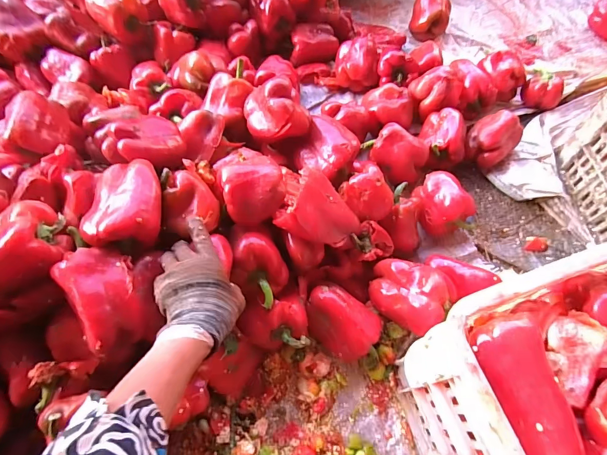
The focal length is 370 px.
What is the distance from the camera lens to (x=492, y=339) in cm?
31.3

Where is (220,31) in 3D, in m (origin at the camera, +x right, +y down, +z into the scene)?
(-0.192, -0.452, 0.854)

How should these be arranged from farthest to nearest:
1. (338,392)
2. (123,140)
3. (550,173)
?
(550,173), (338,392), (123,140)

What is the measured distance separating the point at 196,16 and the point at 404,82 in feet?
1.50

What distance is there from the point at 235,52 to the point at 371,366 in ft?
2.29

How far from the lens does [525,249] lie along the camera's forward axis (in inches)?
26.15

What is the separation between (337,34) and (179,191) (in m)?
0.63

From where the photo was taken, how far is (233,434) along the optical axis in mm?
513

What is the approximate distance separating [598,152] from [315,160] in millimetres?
505

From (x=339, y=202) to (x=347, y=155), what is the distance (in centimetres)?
8.8

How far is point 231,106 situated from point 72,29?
0.42 meters

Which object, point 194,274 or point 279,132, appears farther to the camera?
point 279,132

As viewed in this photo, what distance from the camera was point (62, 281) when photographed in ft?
1.35

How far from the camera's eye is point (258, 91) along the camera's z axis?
0.59 meters

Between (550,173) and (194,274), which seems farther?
(550,173)

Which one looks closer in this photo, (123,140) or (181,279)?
(181,279)

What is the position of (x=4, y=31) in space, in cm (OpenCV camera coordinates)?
(-59.9, -39.3, 74.3)

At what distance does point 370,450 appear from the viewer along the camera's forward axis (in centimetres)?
52.4

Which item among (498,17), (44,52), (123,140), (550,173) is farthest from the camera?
(498,17)

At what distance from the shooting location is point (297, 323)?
1.724 feet

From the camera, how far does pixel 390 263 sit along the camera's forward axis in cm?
56.5

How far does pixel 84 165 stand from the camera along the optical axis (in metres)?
0.59

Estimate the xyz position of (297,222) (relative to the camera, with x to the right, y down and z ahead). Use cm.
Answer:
(-0.9, -0.7, 49.7)
